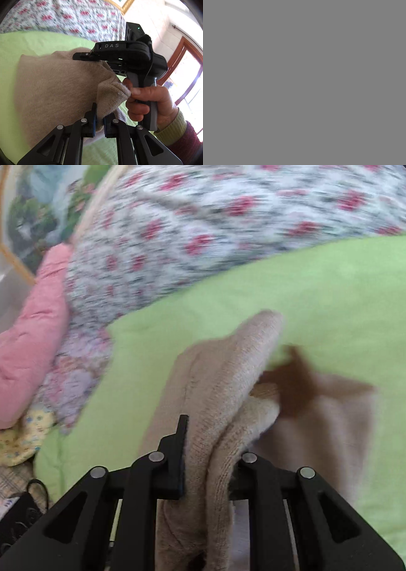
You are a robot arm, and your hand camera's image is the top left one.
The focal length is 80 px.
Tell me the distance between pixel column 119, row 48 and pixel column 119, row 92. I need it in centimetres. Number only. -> 5.3
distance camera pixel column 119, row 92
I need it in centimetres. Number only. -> 8.8
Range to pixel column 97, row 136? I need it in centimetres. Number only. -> 13.8
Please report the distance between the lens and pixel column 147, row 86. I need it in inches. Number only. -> 4.0
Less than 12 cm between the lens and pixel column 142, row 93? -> Yes.
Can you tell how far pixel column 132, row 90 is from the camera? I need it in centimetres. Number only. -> 9.7
